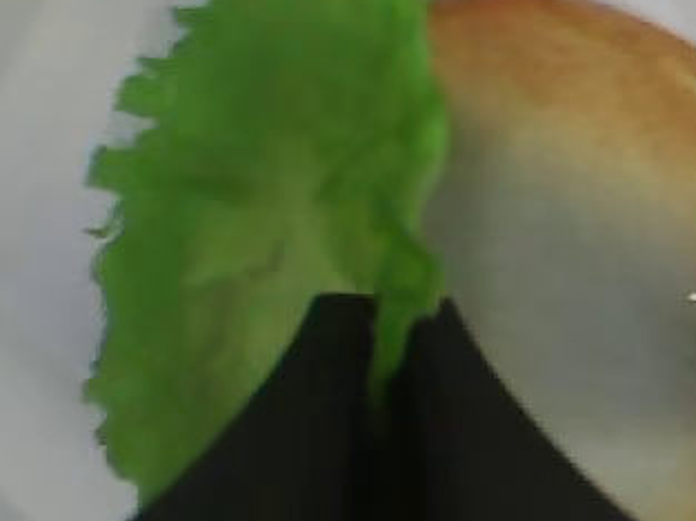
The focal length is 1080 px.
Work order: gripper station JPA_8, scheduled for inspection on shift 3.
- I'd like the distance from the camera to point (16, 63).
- approximately 200 millimetres
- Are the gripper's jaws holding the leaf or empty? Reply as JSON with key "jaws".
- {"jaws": "holding the leaf"}
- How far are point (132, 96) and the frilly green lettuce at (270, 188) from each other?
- approximately 39 millimetres
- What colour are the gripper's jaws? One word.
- Black
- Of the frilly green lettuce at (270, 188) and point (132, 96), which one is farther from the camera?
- point (132, 96)
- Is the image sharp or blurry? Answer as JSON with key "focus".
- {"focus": "blurry"}
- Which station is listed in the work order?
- Gripper station JPA_8
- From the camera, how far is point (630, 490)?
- approximately 153 millimetres
